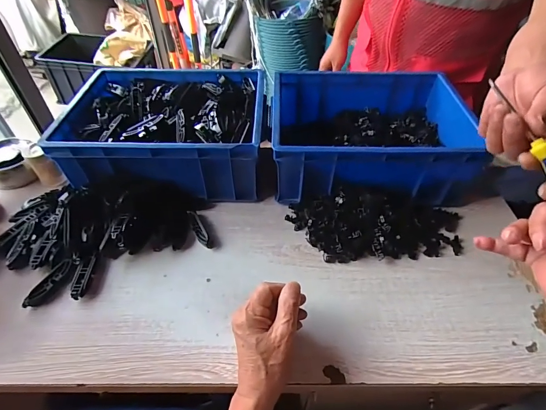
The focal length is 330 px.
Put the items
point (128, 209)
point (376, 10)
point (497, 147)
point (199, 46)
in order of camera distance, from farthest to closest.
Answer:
point (199, 46)
point (376, 10)
point (128, 209)
point (497, 147)

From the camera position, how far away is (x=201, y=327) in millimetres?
429

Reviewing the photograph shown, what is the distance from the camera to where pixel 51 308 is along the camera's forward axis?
443 millimetres

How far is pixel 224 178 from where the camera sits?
1.794ft

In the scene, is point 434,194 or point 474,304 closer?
point 474,304

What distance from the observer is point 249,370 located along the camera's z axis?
0.340 m

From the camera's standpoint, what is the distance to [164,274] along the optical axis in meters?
0.488

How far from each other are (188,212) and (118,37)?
196.8 cm

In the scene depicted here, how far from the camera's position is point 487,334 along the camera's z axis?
0.424 meters

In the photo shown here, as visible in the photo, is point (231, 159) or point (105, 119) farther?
point (105, 119)

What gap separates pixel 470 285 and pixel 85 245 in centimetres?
56.6

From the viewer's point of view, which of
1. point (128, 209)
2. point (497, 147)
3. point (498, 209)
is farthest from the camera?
point (498, 209)

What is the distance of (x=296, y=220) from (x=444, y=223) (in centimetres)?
24.6

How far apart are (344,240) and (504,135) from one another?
0.805 feet

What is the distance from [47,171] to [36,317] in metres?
0.287

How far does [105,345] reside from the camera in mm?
416

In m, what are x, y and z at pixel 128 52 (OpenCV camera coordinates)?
(-0.910, -0.963, 2.077)

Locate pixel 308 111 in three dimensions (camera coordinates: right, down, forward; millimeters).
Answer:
(79, -204, 719)

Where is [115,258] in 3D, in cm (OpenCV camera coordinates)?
(-24.0, 8.1, 50.1)

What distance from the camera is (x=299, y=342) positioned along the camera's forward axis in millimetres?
416

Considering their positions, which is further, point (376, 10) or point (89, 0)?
point (89, 0)

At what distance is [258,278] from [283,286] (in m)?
0.103

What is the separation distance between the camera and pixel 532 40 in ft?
1.333
